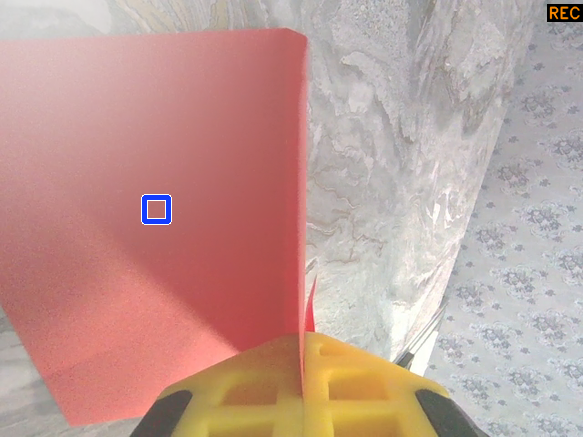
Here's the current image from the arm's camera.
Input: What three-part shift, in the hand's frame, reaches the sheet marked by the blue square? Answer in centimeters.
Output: 4.0cm left; 3.2cm up; 1.9cm forward.
